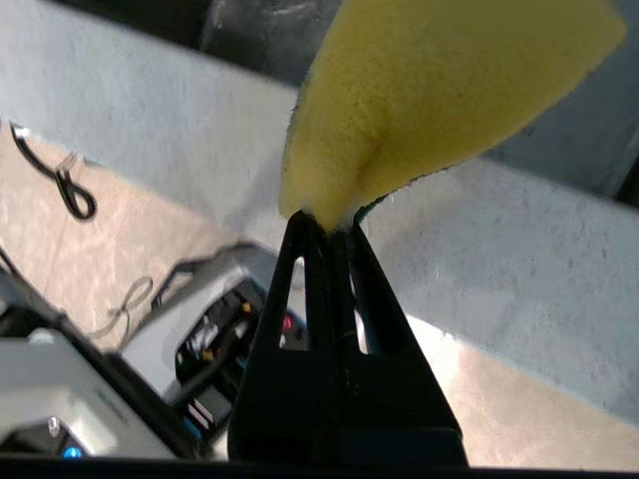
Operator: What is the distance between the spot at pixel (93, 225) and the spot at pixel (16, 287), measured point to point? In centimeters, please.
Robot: roughly 108.3 centimeters
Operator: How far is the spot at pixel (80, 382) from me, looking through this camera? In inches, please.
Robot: I'd say 12.5 inches.
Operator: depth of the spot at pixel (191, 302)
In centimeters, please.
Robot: Roughly 98.3 centimeters from the viewpoint.
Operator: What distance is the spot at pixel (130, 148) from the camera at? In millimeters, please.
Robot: The spot at pixel (130, 148) sits about 296 millimeters away.
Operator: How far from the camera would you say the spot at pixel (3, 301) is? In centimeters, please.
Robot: Around 34.5 centimeters.
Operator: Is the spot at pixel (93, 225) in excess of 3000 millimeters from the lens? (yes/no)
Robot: No
